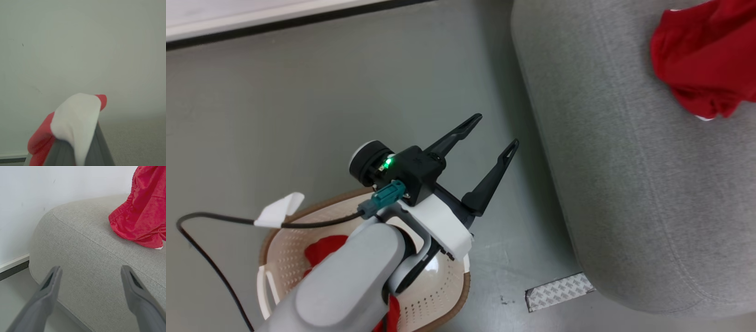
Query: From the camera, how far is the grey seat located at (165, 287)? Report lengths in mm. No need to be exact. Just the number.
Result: 267
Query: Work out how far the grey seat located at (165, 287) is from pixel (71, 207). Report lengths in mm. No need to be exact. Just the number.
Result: 301
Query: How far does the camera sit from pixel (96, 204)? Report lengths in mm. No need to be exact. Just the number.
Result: 442
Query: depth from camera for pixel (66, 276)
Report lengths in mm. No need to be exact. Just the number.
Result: 363
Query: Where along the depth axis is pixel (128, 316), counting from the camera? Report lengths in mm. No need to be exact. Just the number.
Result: 290
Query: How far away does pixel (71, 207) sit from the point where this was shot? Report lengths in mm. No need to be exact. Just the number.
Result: 407
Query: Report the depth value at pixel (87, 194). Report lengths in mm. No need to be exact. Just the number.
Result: 726
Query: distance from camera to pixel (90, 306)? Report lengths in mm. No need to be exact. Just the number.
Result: 344
